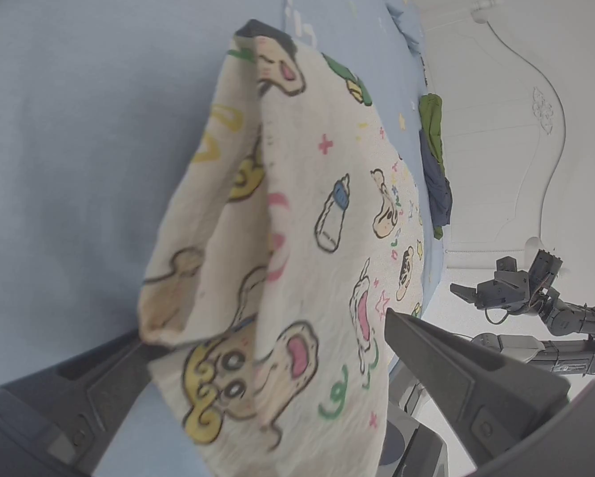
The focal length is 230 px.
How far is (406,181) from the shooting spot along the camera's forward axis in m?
0.190

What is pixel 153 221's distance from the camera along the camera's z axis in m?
0.074

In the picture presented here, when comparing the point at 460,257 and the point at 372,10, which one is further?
the point at 460,257

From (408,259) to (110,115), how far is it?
0.233 meters

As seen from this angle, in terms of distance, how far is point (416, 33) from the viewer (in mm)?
610

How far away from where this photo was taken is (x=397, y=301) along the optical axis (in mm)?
195

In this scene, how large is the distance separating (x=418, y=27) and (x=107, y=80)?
1.089 meters

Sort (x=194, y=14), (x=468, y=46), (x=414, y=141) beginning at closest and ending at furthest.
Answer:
(x=194, y=14)
(x=414, y=141)
(x=468, y=46)

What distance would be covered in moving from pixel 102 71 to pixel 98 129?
0.074 ft

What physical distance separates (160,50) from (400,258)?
20.8cm

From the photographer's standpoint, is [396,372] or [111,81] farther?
[396,372]

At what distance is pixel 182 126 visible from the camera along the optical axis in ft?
0.256

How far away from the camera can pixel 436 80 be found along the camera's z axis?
3.053ft

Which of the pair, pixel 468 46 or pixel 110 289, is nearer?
pixel 110 289

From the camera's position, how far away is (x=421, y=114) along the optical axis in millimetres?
626

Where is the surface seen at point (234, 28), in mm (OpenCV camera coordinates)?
(-33, -111, 90)

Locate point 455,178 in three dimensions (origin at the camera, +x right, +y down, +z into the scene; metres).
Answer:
(0.741, -0.256, 0.937)

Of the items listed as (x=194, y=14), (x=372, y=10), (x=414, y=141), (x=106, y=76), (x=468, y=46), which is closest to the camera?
(x=106, y=76)

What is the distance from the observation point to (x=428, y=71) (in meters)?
0.946

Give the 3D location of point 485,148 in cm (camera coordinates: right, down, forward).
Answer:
(86.4, -37.5, 83.4)

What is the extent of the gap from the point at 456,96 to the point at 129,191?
1.352 meters

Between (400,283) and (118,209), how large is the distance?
20.5 cm

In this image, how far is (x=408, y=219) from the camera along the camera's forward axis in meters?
0.195
